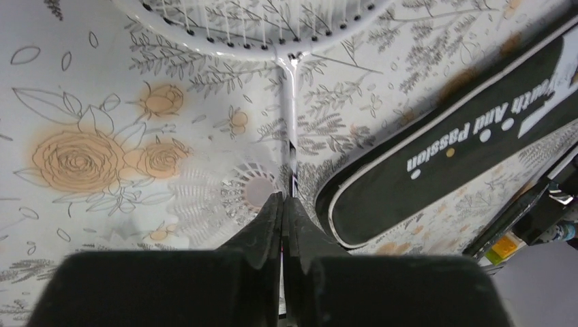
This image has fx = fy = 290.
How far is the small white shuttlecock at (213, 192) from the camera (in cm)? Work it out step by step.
Real size ≈ 8.2 cm
Endpoints: (178, 221), (267, 151)
Size in the image = √((267 - 178)² + (221 - 151)²) = 113 px
Depth = focal length · real size / size in the image = 290 · 8.2 / 113 = 21.0 cm
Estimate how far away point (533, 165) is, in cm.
43.8
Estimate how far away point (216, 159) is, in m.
0.191
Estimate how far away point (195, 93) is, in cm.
15.8
